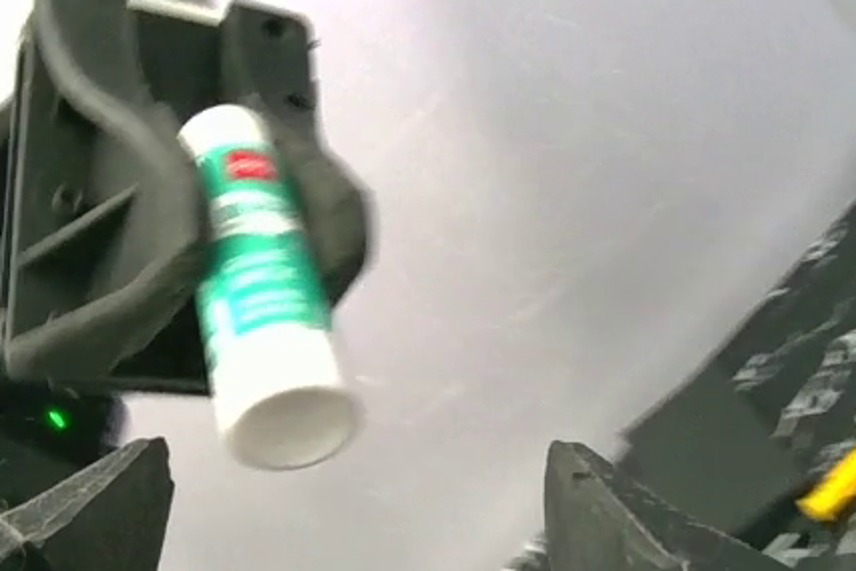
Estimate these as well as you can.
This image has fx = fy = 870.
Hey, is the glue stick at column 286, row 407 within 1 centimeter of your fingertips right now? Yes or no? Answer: no
